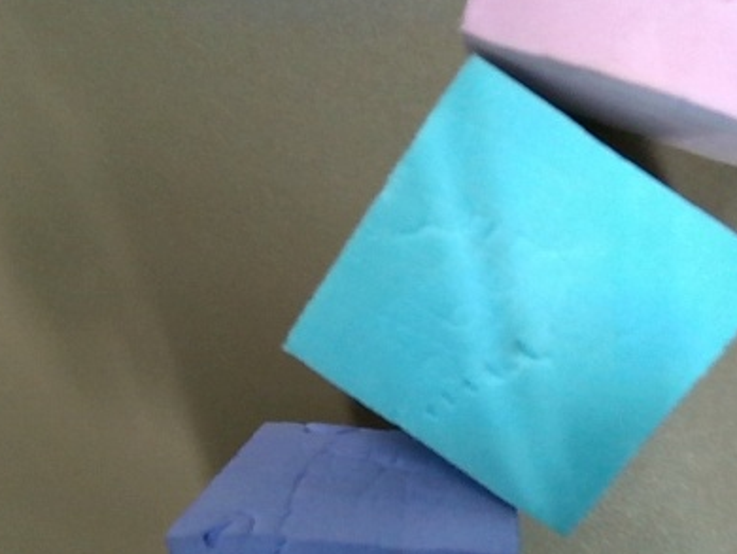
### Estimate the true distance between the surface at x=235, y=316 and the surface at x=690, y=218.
11.7 cm

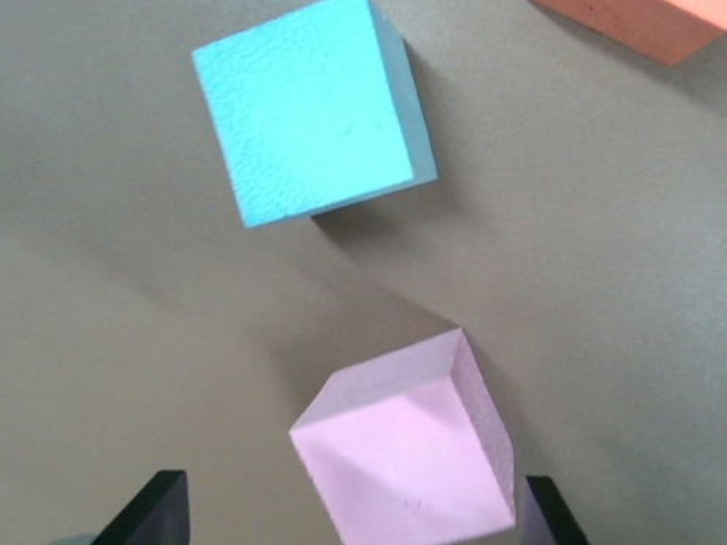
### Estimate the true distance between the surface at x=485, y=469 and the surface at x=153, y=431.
17.7 cm

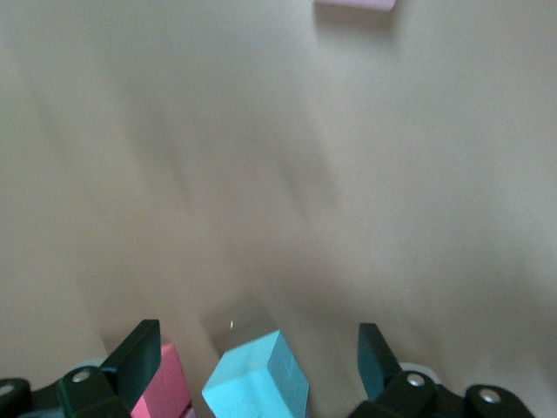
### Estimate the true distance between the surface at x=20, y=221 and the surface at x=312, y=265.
30.1 cm

